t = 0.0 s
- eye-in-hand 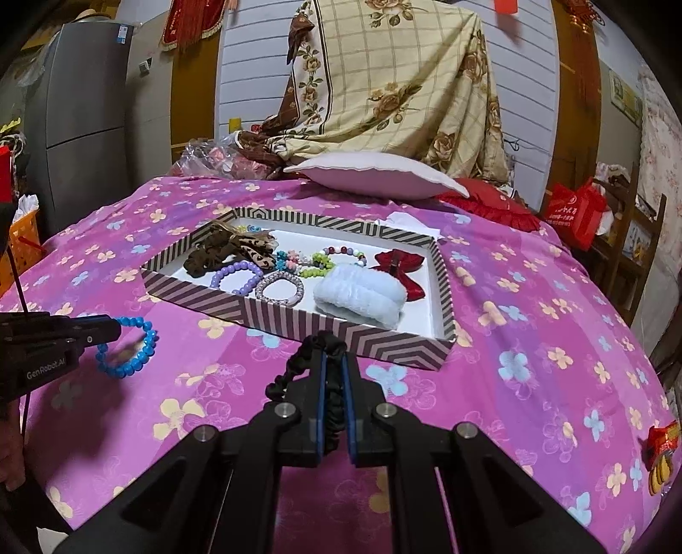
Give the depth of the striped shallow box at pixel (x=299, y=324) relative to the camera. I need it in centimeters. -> 21.3 centimeters
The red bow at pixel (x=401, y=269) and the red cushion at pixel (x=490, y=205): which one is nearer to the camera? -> the red bow
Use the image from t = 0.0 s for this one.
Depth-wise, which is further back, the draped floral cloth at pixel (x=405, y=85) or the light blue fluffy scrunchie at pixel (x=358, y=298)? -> the draped floral cloth
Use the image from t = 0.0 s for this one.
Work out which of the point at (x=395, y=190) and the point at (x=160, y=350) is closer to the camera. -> the point at (x=160, y=350)
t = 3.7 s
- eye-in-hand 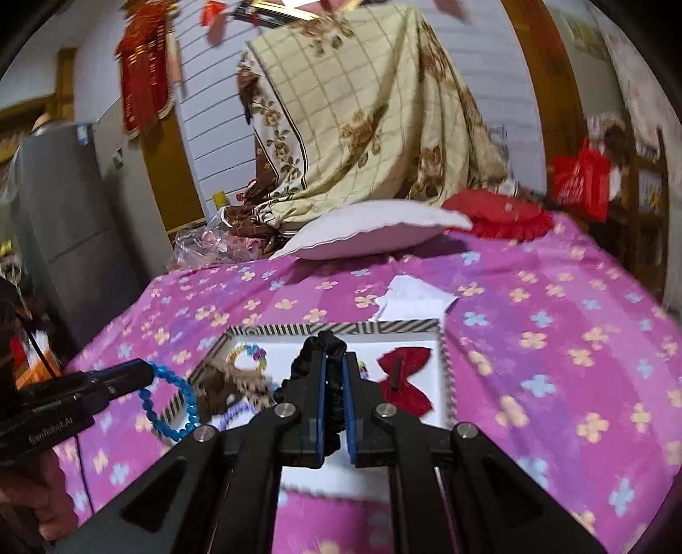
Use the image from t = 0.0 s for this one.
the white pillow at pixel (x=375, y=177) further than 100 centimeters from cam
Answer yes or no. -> no
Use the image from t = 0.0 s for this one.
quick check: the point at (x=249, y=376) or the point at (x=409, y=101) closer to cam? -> the point at (x=249, y=376)
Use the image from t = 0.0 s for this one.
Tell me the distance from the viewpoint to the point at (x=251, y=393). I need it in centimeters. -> 18.0 centimeters
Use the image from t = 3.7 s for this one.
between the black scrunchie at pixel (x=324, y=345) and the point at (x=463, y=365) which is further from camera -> the point at (x=463, y=365)
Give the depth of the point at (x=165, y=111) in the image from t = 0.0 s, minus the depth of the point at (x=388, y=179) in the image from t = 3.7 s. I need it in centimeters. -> 27.4 centimeters
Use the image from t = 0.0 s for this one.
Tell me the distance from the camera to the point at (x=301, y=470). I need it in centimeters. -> 13.5 centimeters
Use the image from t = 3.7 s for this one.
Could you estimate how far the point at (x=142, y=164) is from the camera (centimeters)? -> 117.7 centimeters
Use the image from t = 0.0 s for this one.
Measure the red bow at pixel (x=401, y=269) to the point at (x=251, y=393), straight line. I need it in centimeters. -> 23.7 centimeters
